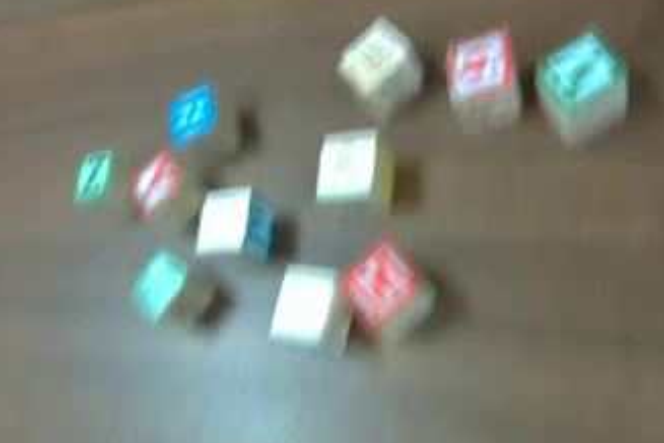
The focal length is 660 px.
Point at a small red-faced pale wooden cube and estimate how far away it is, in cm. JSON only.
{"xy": [386, 287], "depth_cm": 31.2}
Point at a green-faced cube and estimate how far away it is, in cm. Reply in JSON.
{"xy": [581, 70], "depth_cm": 29.1}
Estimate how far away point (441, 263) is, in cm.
32.8
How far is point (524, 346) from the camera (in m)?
0.302
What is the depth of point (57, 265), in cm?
44.5
